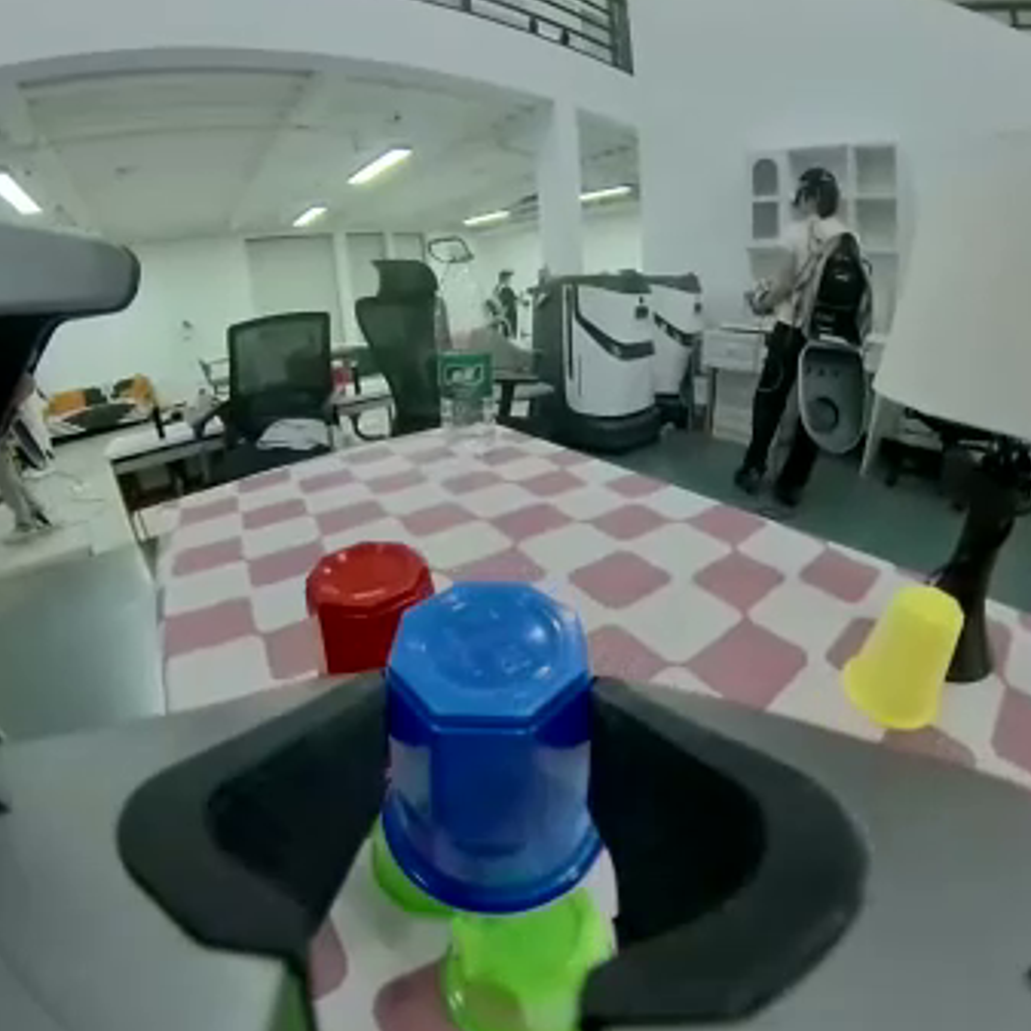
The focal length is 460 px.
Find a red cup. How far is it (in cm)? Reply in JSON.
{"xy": [362, 588], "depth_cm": 16.7}
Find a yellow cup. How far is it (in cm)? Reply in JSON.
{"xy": [891, 680], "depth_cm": 22.4}
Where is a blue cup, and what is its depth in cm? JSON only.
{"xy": [484, 812], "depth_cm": 7.5}
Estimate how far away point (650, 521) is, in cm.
51.5
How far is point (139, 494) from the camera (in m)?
2.323
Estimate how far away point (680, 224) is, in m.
3.202
